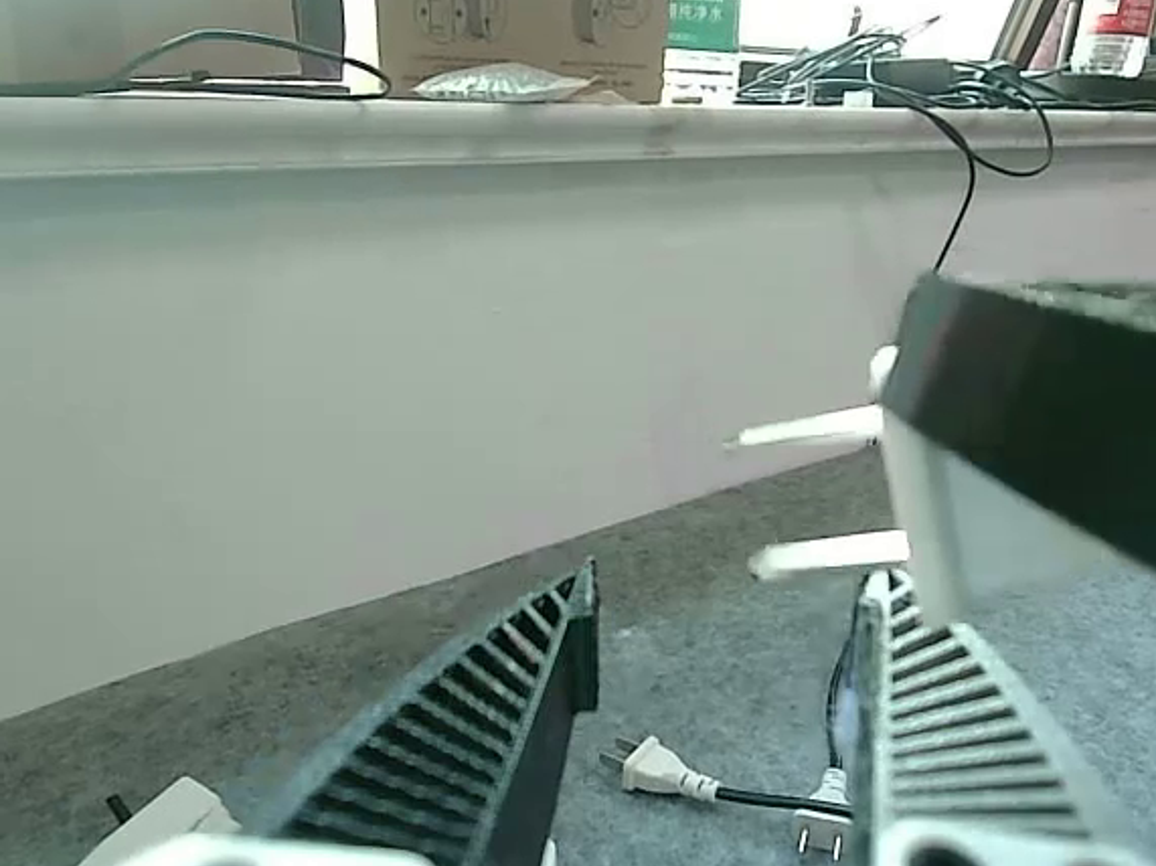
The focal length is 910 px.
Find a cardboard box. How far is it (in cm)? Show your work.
Pixel: (523, 21)
Edges: (379, 31), (665, 31)
Span in pixels = 665 − 379 = 286 px
Real span ≈ 16.1 cm
Depth = focal length × real span / span in pixels = 910 × 16.1 / 286 = 51.2 cm
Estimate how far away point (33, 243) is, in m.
0.39
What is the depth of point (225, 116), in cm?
40.0
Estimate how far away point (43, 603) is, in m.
0.44
